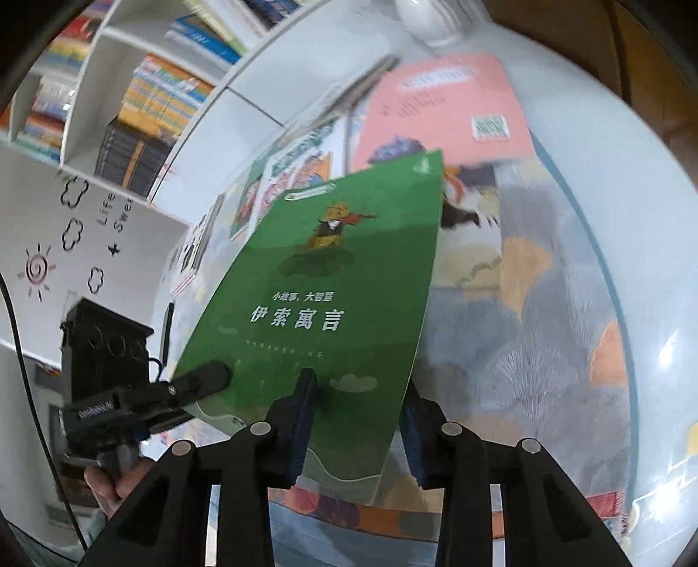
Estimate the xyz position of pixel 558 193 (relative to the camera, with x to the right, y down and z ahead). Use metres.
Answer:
(0.129, -0.071, 0.120)

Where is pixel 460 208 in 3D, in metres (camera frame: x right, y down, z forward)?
(0.072, -0.065, 0.160)

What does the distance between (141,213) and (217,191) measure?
1528 mm

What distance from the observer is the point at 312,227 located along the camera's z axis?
181 mm

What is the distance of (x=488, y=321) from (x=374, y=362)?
71 millimetres

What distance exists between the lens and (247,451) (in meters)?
0.061

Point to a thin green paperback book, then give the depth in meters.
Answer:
[345,305], 0.131 meters

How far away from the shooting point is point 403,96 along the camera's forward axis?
23.8 centimetres

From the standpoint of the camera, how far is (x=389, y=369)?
0.105m

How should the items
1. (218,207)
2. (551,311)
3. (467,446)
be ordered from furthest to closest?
(218,207)
(551,311)
(467,446)

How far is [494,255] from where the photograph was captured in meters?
0.139

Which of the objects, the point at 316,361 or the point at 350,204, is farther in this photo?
the point at 350,204

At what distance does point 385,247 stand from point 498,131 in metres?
0.149

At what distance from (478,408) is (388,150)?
0.222 metres

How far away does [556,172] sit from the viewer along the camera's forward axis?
4.86 inches

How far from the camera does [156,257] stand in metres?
1.583

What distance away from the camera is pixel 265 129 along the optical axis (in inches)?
19.99

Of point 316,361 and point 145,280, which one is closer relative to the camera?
point 316,361
